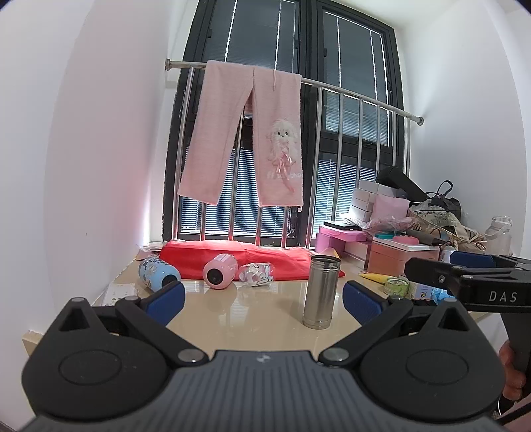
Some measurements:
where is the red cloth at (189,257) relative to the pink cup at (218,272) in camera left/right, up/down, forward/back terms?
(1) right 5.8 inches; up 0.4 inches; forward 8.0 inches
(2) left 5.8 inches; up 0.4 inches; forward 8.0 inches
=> 2
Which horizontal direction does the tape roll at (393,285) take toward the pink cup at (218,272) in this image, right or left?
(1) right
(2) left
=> 2
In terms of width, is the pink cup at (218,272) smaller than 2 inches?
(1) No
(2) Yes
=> 1
